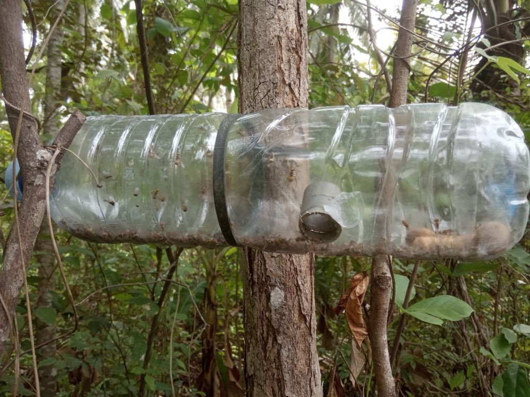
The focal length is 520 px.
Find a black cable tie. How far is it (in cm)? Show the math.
Position in the image: (220, 179)
Endpoints: (227, 114), (230, 244)
Apparent size = √((230 − 227)² + (244 − 114)²) = 130 px
Physical size ≈ 13.7 cm
Depth = focal length × physical size / apparent size = 520 × 13.7 / 130 = 54.8 cm
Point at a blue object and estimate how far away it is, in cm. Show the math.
Position in the image: (10, 180)
Endpoints: (10, 161), (17, 200)
Apparent size = √((17 − 10)² + (200 − 161)²) = 40 px
Physical size ≈ 4.7 cm
Depth = focal length × physical size / apparent size = 520 × 4.7 / 40 = 61.1 cm
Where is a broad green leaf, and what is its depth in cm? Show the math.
Position in the image: (442, 307)
Endpoints: (407, 308), (473, 310)
Apparent size = √((473 − 407)² + (310 − 308)²) = 66 px
Physical size ≈ 8.8 cm
Depth = focal length × physical size / apparent size = 520 × 8.8 / 66 = 69.3 cm
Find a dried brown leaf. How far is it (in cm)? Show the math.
Position in the image: (357, 307)
Endpoints: (358, 346), (359, 273)
Apparent size = √((359 − 358)² + (346 − 273)²) = 73 px
Physical size ≈ 9.7 cm
Depth = focal length × physical size / apparent size = 520 × 9.7 / 73 = 69.1 cm
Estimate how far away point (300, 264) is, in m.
0.677
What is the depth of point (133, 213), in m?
0.656
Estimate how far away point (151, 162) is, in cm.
65.6
